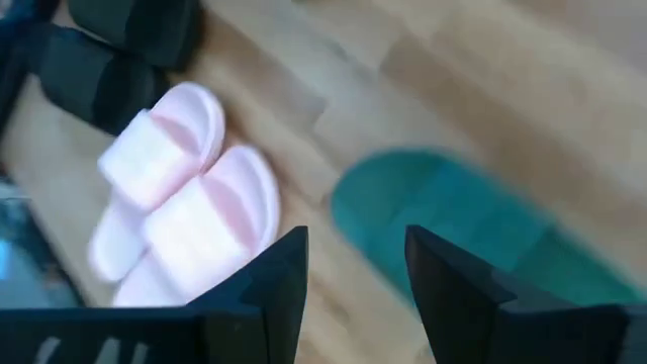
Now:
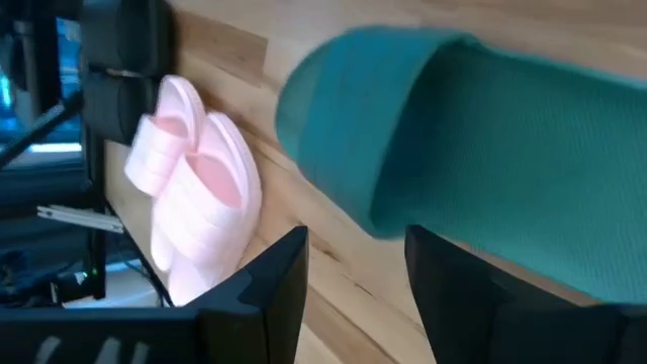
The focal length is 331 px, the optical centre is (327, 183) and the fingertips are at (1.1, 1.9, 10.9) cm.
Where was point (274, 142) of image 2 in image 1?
[309, 197]
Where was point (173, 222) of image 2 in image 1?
[172, 245]
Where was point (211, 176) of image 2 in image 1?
[225, 209]
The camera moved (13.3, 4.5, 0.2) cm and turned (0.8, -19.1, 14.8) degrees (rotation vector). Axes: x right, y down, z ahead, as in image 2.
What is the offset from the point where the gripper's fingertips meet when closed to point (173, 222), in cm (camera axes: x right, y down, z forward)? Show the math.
In image 1: (172, 245)
Lens distortion: small
Without the rotation = (172, 245) rotated by (-0.8, 19.1, -14.8) degrees = (310, 266)
Disparity in x = 310 − 173 = 137 px
Pixels from centre = 310 − 327 = -17 px
Depth = (focal length × move right − pixels from centre × move ahead) ÷ disparity = (331 × 13.3 − (-17) × 0.2) ÷ 137 = (4402.3 − (-3.4)) ÷ 137 = 4405.7 ÷ 137 = 32.2 cm
Right of the camera ≈ -15.1 cm
Down from the camera ≈ 3.8 cm
Offset = (right, down, depth) − fingertips = (-15.1, 3.8, 32.2) − (1.1, 1.9, 10.9) = (-16.2, 1.9, 21.3) cm
Would closing now pinch that exact spot? no
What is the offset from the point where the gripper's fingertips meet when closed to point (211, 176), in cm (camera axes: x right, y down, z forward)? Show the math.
In image 1: (225, 209)
Lens distortion: small
Without the rotation = (225, 209) rotated by (-0.8, 19.1, -14.8) degrees = (347, 223)
Disparity in x = 347 − 211 = 136 px
Pixels from centre = 347 − 327 = 20 px
Depth = (focal length × move right − pixels from centre × move ahead) ÷ disparity = (331 × 13.3 − 20 × 0.2) ÷ 136 = (4402.3 − 4) ÷ 136 = 4398.3 ÷ 136 = 32.3 cm
Right of the camera = (x − centre x) × depth ÷ focal length = (211 − 327) × 32.3 ÷ 331 = -11.3 cm
Down from the camera = (y − centre y) × depth ÷ focal length = (176 − 183) × 32.3 ÷ 331 = -0.7 cm
Offset = (right, down, depth) − fingertips = (-11.3, -0.7, 32.3) − (1.1, 1.9, 10.9) = (-12.4, -2.6, 21.4) cm
Would closing now pinch that exact spot? no
